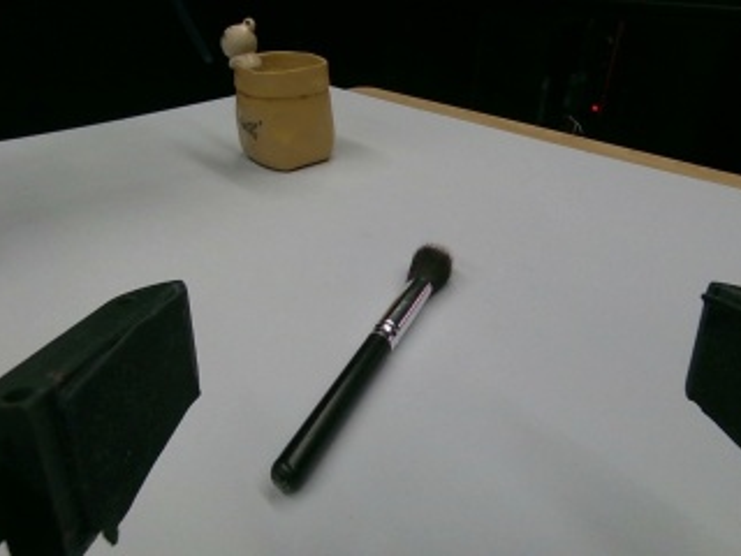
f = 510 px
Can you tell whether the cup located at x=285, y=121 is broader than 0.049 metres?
Yes.
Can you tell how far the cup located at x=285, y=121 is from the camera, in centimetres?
38.1 centimetres.
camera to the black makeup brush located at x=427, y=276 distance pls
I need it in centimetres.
24.7 centimetres.
